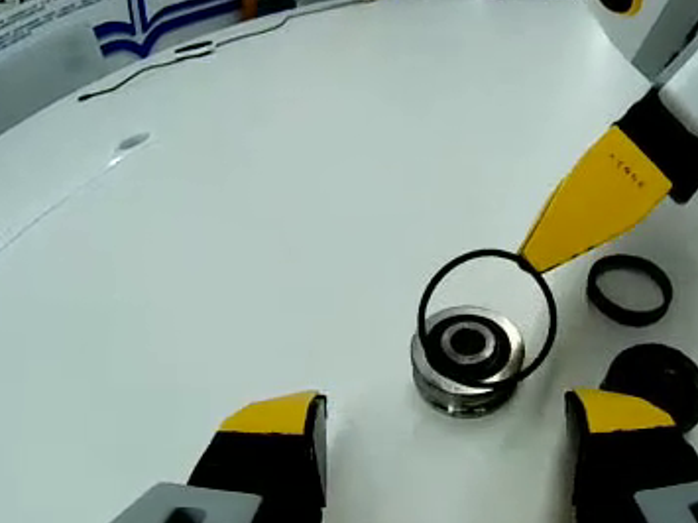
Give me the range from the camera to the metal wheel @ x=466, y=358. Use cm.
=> That's 14.0 centimetres.
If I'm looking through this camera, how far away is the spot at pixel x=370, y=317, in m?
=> It's 0.189 metres away.
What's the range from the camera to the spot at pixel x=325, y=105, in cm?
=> 40.2 centimetres or so.
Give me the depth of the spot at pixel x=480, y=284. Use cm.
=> It's 19.3 centimetres away.
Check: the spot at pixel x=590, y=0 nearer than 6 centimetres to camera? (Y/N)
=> N
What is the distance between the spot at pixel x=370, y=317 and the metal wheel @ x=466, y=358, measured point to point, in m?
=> About 0.059 metres apart.
